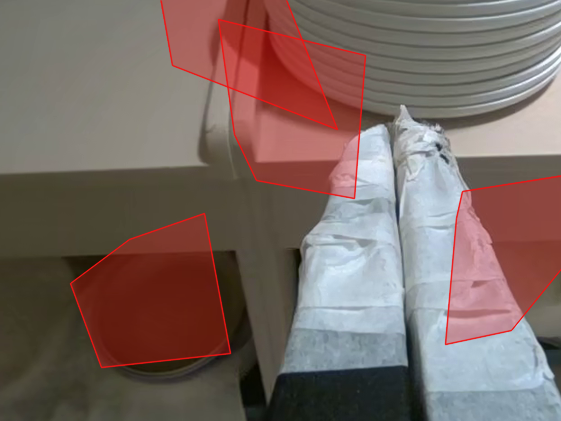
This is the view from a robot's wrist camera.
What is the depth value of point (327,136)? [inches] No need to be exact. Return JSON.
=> {"answer_in": 15}
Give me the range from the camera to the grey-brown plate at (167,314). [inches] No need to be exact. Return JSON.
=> {"answer_in": 31}
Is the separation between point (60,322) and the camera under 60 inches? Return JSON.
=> {"answer": true}
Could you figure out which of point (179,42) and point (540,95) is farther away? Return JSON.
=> {"answer": "point (179,42)"}
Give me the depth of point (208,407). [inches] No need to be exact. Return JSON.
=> {"answer_in": 29}
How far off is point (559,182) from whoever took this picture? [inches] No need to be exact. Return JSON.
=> {"answer_in": 15}
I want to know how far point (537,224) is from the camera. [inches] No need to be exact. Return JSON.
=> {"answer_in": 16}
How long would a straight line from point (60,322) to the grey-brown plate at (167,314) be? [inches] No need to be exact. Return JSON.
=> {"answer_in": 6}
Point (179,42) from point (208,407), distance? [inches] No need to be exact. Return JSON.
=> {"answer_in": 18}
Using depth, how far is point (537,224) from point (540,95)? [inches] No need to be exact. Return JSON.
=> {"answer_in": 4}
